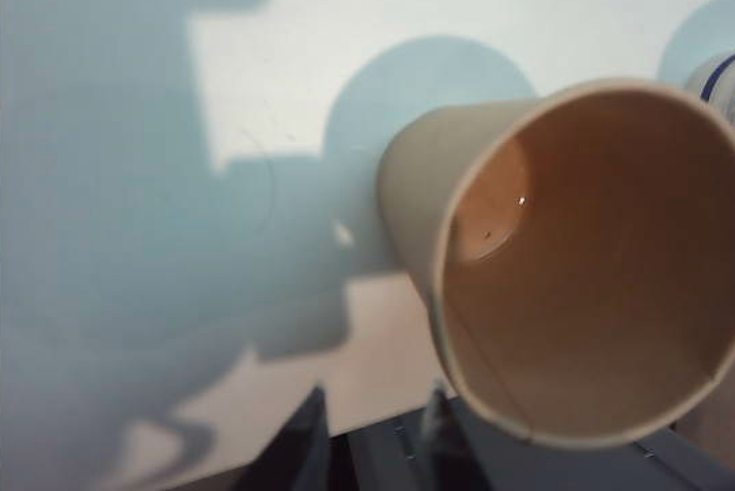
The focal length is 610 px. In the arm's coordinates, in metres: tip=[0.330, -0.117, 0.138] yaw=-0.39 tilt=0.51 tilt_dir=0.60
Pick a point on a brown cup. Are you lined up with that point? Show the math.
Brown cup: at (603, 261)
Spot straight below the gripper: (310, 256)
Offset right in the picture ≈ 0.080 m
Offset up in the picture ≈ 0.005 m
Picture right, in the arm's axes = (cos(yaw), sin(yaw)) = (cos(-0.39), sin(-0.39)) = (0.925, -0.380)
Picture up, in the arm's axes = (-sin(yaw), cos(yaw)) = (0.380, 0.925)
Move = offset right * picture right + offset up * picture up = 0.080 * (0.925, -0.380) + 0.005 * (0.380, 0.925) = (0.076, -0.026) m
Goal = tip + move = (0.330, -0.117) + (0.076, -0.026) = (0.406, -0.143) m
Length of the move = sqrt(0.076^2 + (-0.026)^2) = 0.080 m
Lined up (within 0.02 m)? 0.080 >= 0.02, so no
